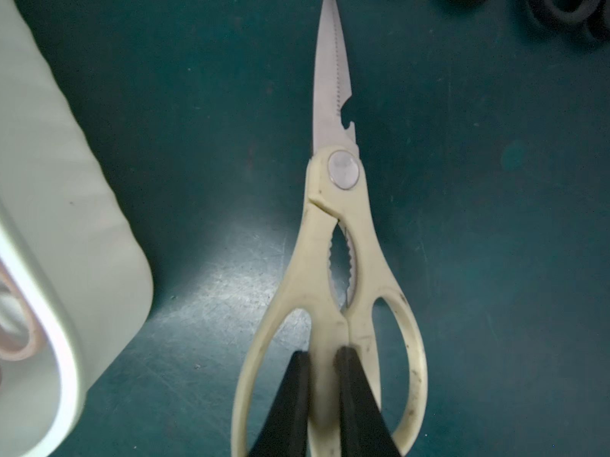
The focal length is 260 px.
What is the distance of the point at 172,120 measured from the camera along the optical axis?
136 mm

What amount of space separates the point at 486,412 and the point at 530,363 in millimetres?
42

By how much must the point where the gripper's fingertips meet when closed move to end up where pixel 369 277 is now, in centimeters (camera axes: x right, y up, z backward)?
(2.2, 3.3, 0.0)

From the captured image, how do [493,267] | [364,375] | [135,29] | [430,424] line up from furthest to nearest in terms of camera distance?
[430,424] > [493,267] > [135,29] > [364,375]

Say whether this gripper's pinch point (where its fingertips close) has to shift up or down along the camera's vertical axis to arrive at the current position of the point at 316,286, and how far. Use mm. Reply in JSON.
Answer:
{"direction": "up", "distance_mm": 32}

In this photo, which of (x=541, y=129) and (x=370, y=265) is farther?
(x=541, y=129)

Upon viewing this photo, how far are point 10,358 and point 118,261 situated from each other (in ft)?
0.268

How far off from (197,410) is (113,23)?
0.705ft

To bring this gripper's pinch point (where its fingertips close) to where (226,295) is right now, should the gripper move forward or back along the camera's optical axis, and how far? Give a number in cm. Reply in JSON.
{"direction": "forward", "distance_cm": 6.0}

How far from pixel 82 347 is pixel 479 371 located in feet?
0.691

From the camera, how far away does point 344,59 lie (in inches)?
4.81

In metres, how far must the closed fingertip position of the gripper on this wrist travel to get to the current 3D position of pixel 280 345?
0.070

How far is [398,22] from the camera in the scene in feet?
0.414

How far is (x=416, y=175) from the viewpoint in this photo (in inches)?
5.54

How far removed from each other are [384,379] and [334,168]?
5.41 inches

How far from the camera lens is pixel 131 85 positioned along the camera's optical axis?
13.3 cm

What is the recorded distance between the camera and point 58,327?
8.6 centimetres

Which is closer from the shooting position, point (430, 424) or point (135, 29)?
point (135, 29)

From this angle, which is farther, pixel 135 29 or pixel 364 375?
pixel 135 29

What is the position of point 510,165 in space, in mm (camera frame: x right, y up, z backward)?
(113, 32, -139)

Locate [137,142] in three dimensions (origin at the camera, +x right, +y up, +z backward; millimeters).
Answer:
(-90, 43, -138)

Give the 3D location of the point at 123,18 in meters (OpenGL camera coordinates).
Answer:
(-0.089, 0.097, -0.127)

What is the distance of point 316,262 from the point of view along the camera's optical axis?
88 millimetres

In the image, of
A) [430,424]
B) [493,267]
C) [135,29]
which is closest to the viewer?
[135,29]

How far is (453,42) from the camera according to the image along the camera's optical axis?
5.02 inches

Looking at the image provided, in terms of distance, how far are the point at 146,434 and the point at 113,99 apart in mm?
200

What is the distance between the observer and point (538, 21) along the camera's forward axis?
0.125m
